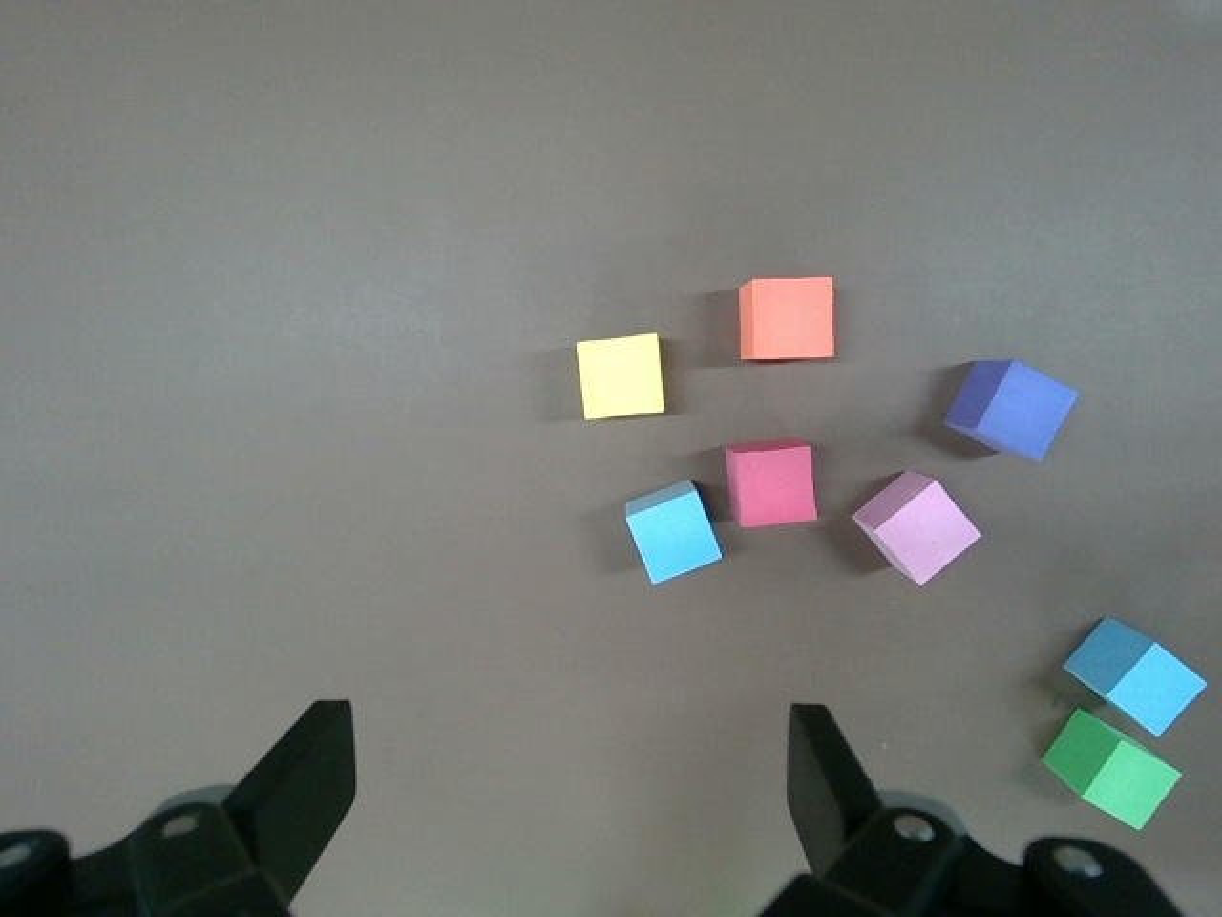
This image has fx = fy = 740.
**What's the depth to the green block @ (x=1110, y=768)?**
0.614 m.

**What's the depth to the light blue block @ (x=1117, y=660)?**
0.620 m.

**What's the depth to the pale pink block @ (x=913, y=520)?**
0.585 m.

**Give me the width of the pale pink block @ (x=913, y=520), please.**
0.068 m.

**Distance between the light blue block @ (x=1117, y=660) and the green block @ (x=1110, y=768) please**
0.091 m.

